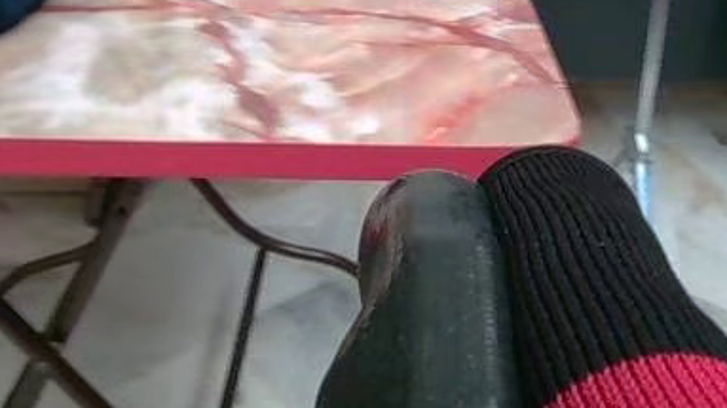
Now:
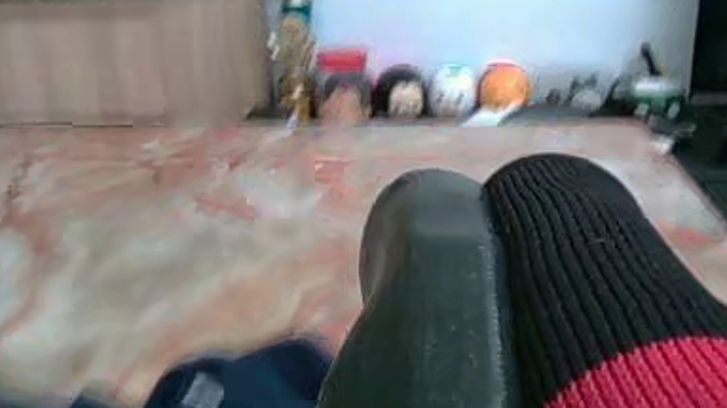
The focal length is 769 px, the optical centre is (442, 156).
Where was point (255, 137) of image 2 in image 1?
out of view
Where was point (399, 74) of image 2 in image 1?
out of view
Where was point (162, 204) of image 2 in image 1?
out of view
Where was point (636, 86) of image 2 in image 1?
out of view
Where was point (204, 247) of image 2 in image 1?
out of view
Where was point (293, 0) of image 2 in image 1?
out of view
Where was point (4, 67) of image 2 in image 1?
out of view
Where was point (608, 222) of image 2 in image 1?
on the gripper
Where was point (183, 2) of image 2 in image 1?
out of view
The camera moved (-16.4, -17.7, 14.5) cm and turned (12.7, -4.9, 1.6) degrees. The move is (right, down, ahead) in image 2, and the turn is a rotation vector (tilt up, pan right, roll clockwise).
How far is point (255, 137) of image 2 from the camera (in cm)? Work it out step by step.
Same point in image 1: out of view, so can't triangulate
Estimated depth ~ 94.0 cm
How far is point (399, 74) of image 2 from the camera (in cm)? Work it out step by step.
Same point in image 1: out of view, so can't triangulate
Estimated depth ~ 152.8 cm
